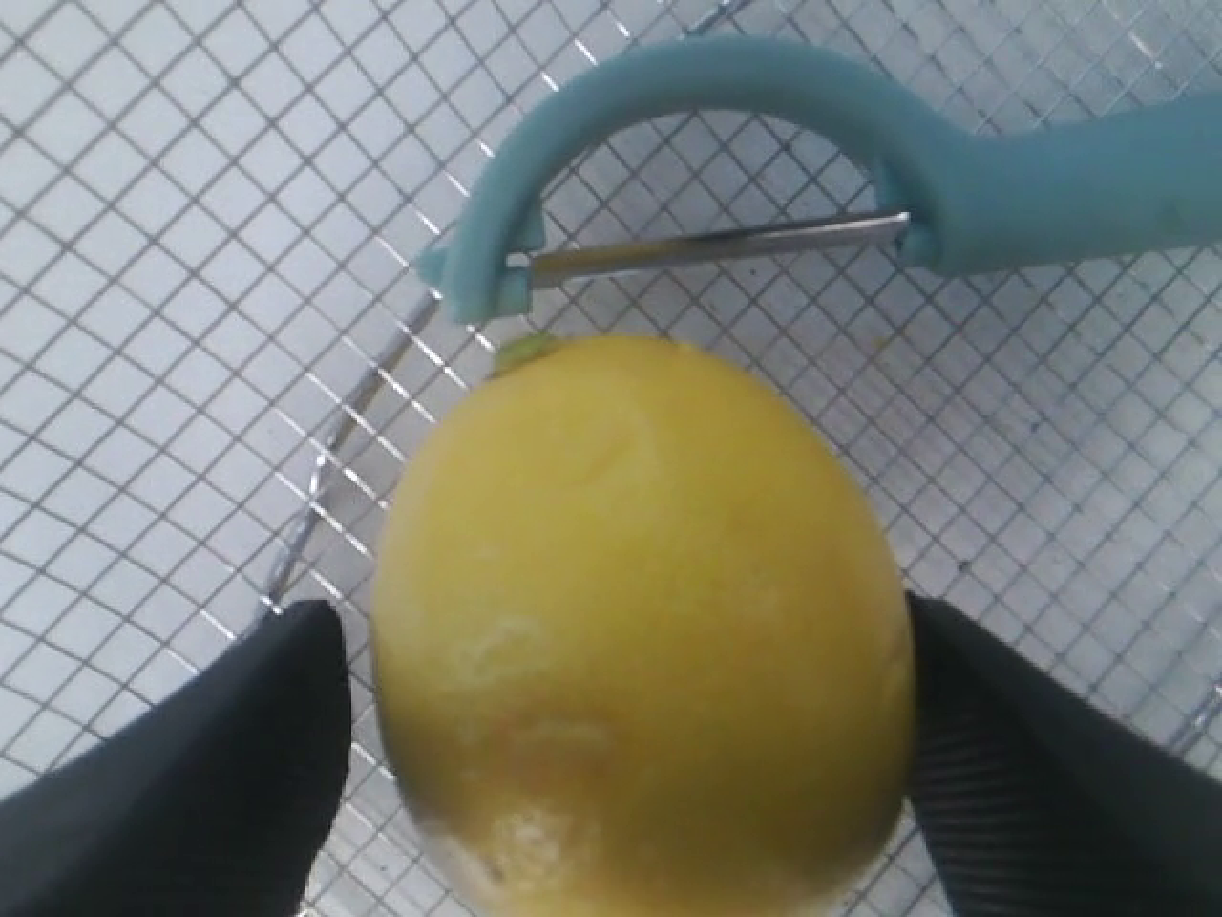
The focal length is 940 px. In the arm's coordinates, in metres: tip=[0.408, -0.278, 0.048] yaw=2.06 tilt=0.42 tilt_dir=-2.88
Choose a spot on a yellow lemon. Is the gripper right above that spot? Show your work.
Yellow lemon: at (642, 629)
Where the gripper would land: (620, 667)
Error right in the image ≈ -0.003 m
Error up in the image ≈ 0.012 m
Image right, in the arm's axes = (cos(yaw), sin(yaw)) = (cos(2.06), sin(2.06)) = (-0.470, 0.883)
Image up, in the arm's axes = (-sin(yaw), cos(yaw)) = (-0.883, -0.470)
Move = error right × image right + error up × image up = -0.003 × (-0.470, 0.883) + 0.012 × (-0.883, -0.470) = (-0.009, -0.008) m
New position = tip + move = (0.408, -0.278) + (-0.009, -0.008) = (0.399, -0.286) m
Distance to move = √((-0.009)² + (-0.008)²) = 0.012 m
Lined up (within 0.02 m)? 0.012 < 0.02, so yes
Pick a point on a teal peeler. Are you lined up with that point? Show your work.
Teal peeler: at (915, 161)
Where the gripper would land: (620, 667)
Error right in the image ≈ 0.037 m
Error up in the image ≈ 0.064 m
Image right, in the arm's axes = (cos(yaw), sin(yaw)) = (cos(2.06), sin(2.06)) = (-0.470, 0.883)
Image up, in the arm's axes = (-sin(yaw), cos(yaw)) = (-0.883, -0.470)
Move = error right × image right + error up × image up = 0.037 × (-0.470, 0.883) + 0.064 × (-0.883, -0.470) = (-0.074, 0.003) m
New position = tip + move = (0.408, -0.278) + (-0.074, 0.003) = (0.334, -0.275) m
Distance to move = √((-0.074)² + 0.003²) = 0.074 m
Lined up (within 0.02 m)? 0.074 ≥ 0.02, so no
